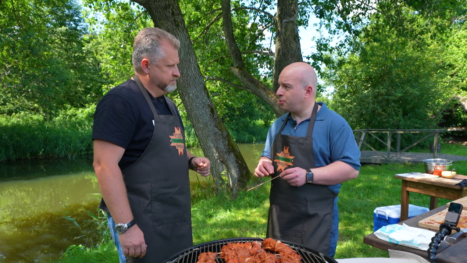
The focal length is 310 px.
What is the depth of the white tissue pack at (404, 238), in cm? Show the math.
Endpoints: (378, 229), (431, 241)
True span ~ 31.7 cm
Span in the image = sqrt((431 - 378)**2 + (241 - 229)**2) = 54 px
Distance = focal length * true span / span in the image = 310 * 31.7 / 54 = 182.0 cm
